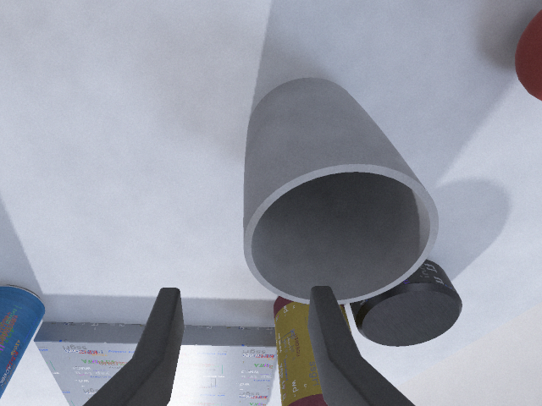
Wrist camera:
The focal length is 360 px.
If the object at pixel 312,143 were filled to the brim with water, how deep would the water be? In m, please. Around 0.10 m.
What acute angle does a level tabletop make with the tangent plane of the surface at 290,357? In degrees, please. Around 90 deg.
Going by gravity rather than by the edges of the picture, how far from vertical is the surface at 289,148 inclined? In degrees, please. Around 0 deg.
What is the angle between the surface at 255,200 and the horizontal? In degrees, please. Around 90 deg.
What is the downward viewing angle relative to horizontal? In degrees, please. Around 53 deg.
